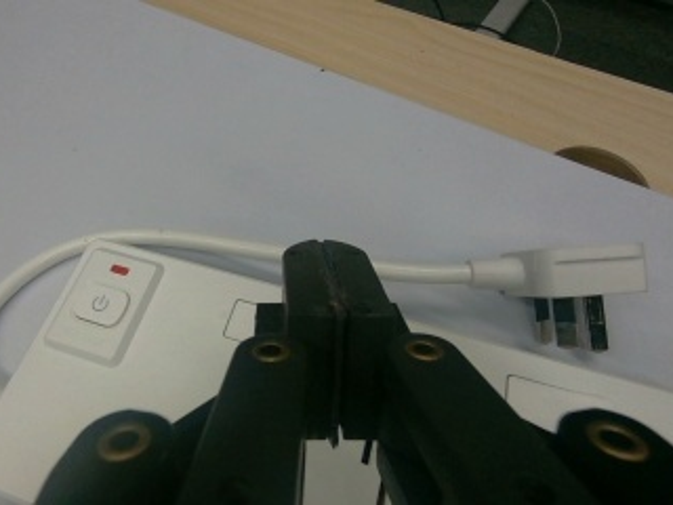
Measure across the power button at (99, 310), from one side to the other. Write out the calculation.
Real size ≈ 1.3 cm
Edges: (95, 323), (107, 287)
Size in pixels = √((107 − 95)² + (323 − 287)²) = 38 px
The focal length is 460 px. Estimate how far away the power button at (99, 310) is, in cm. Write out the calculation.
Depth = focal length × real size / size in pixels = 460 × 1.3 / 38 = 15.7 cm
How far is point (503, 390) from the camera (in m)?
0.135
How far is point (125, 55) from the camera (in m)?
0.265
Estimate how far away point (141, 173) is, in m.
0.219
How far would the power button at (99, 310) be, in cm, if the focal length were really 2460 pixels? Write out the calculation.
Depth = focal length × real size / size in pixels = 2460 × 1.3 / 38 = 84.2 cm
